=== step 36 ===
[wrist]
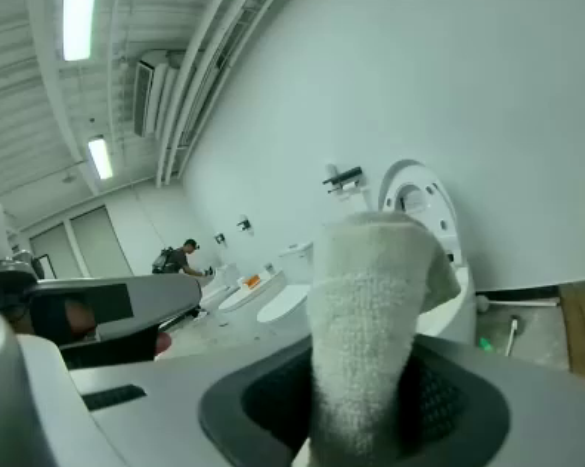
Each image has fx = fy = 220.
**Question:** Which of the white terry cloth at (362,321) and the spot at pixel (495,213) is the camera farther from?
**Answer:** When the white terry cloth at (362,321) and the spot at pixel (495,213) are compared by camera distance, the farther is the spot at pixel (495,213).

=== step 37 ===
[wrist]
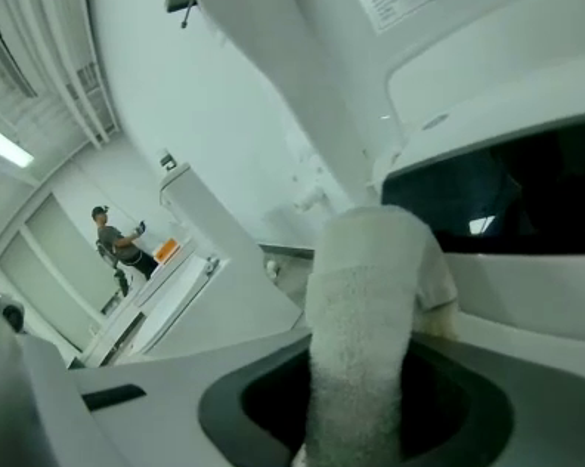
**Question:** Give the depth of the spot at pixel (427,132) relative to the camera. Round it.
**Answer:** The spot at pixel (427,132) has a depth from the camera of 12 cm.

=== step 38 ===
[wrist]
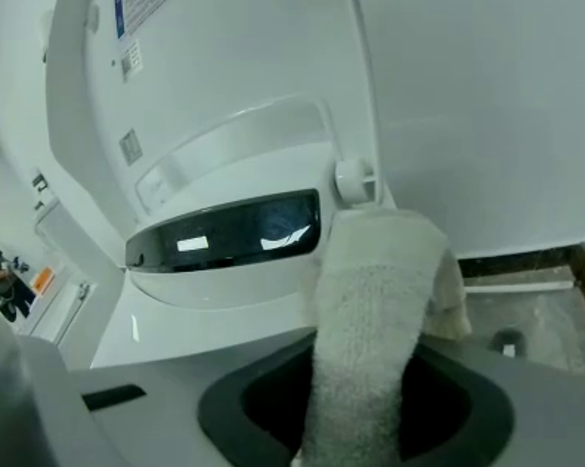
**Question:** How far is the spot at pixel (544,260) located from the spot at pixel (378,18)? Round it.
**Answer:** The distance of the spot at pixel (544,260) from the spot at pixel (378,18) is about 66 cm.

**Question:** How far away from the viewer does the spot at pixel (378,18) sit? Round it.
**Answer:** From the lens, the spot at pixel (378,18) is about 22 cm away.

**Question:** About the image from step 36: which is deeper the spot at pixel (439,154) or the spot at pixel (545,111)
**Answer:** Of the spot at pixel (439,154) and the spot at pixel (545,111), the one with the larger depth is the spot at pixel (439,154).

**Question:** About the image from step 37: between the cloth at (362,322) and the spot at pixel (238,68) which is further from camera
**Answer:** Comparing how far the cloth at (362,322) and the spot at pixel (238,68) are from the camera, the farther is the spot at pixel (238,68).

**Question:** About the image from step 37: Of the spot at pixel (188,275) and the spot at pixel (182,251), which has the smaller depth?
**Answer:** Of the spot at pixel (188,275) and the spot at pixel (182,251), the shallower in depth is the spot at pixel (188,275).

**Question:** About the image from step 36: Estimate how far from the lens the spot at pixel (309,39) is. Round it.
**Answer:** The spot at pixel (309,39) is at a depth of 123 cm.

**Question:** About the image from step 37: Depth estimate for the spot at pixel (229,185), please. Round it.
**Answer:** The range from the camera to the spot at pixel (229,185) is 126 cm.

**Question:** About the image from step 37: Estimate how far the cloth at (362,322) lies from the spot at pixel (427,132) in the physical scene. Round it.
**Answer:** Taking depth into account, the spot at pixel (427,132) and the cloth at (362,322) are 12 cm apart.

